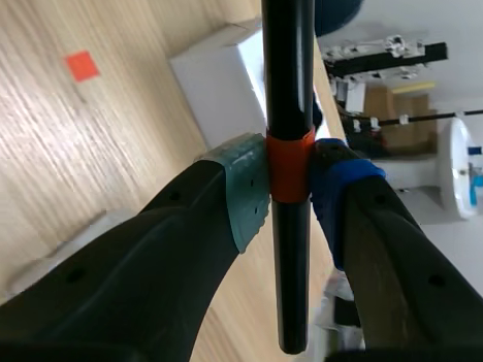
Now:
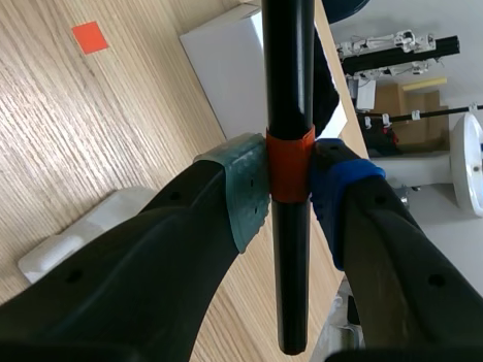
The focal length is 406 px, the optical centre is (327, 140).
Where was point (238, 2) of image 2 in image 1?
[227, 23]
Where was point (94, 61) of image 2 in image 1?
[85, 88]
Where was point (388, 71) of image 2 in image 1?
[377, 75]
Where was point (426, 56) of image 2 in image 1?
[415, 61]
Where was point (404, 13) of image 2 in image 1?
[393, 19]
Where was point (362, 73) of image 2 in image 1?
[352, 76]
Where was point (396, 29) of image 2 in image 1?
[386, 34]
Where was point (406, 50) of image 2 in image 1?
[395, 54]
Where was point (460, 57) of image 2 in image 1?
[449, 62]
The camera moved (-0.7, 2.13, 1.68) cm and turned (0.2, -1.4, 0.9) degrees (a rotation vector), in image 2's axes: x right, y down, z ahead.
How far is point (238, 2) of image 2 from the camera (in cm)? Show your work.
Match in image 1: (227, 23)
Lens distortion: small
With the camera's turn undone = (227, 23) rotated by (-0.2, 1.4, -0.9) degrees = (236, 27)
Disparity in y = 27 - 2 = 25 px
Pixels from centre = 27 - 140 = -113 px
Depth = (focal length · move down - pixels from centre · move ahead) / disparity = (406 · 2.13 - (-113) · 1.68) / 25 = (864.78 - (-189.84)) / 25 = 1054.62 / 25 = 42.2 cm
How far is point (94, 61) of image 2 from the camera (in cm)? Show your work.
Match in image 1: (85, 88)
Lens distortion: small
With the camera's turn undone = (85, 88) rotated by (-0.2, 1.4, -0.9) degrees = (98, 94)
Disparity in y = 94 - 61 = 33 px
Pixels from centre = 94 - 140 = -46 px
Depth = (focal length · move down - pixels from centre · move ahead) / disparity = (406 · 2.13 - (-46) · 1.68) / 33 = (864.78 - (-77.28)) / 33 = 942.06 / 33 = 28.5 cm
